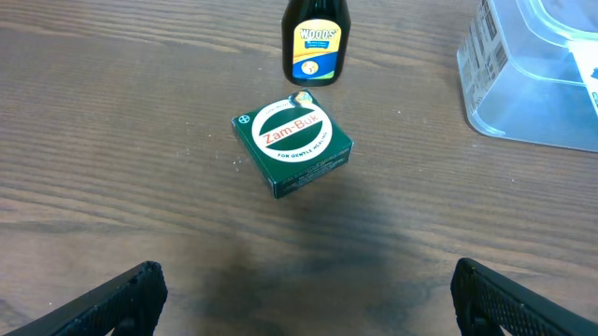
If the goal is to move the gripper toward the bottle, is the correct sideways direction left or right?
right
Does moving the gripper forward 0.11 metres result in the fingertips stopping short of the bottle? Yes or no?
yes
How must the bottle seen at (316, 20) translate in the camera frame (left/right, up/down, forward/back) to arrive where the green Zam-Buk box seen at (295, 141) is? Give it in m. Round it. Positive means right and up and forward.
(-0.01, -0.09, -0.01)
